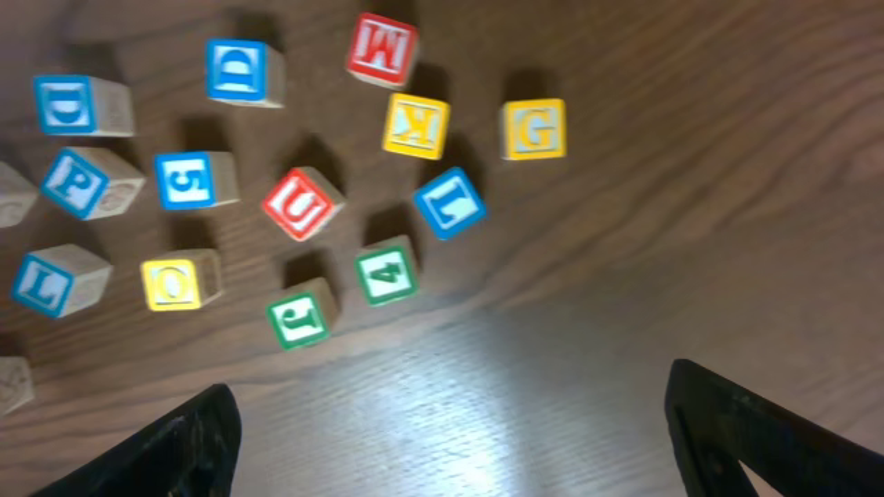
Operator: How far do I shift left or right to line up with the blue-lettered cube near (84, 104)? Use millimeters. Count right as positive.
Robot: -190
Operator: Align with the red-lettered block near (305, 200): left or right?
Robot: left
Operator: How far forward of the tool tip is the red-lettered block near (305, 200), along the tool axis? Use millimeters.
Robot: 162
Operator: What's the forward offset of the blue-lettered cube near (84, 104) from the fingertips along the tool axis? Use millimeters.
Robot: 175
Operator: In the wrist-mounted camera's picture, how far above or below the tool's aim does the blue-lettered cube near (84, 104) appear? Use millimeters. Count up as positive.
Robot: +42
